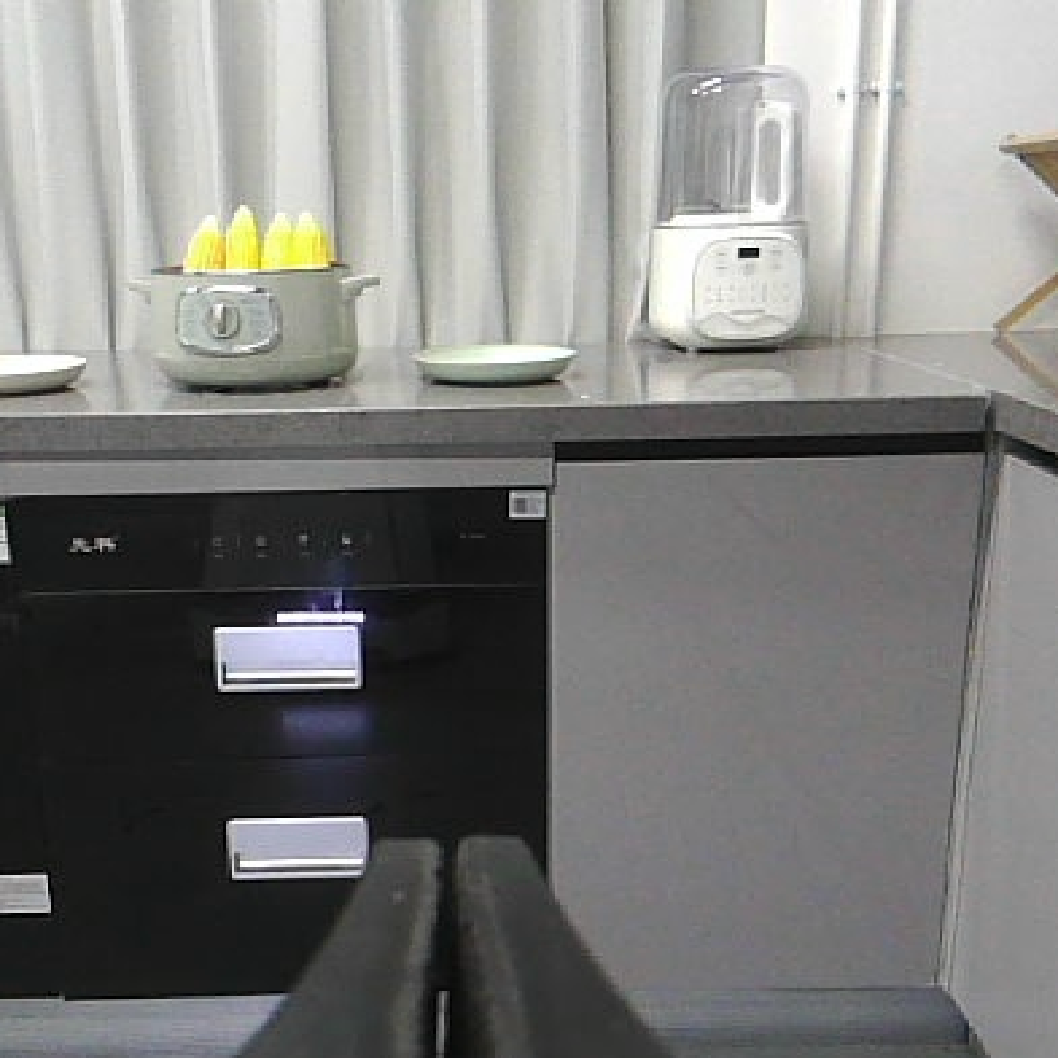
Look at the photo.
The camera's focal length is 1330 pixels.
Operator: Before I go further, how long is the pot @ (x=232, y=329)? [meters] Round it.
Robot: About 0.23 meters.
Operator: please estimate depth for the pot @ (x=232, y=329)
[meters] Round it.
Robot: Roughly 1.48 meters.
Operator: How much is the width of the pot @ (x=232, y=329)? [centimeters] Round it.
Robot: Roughly 12 centimeters.
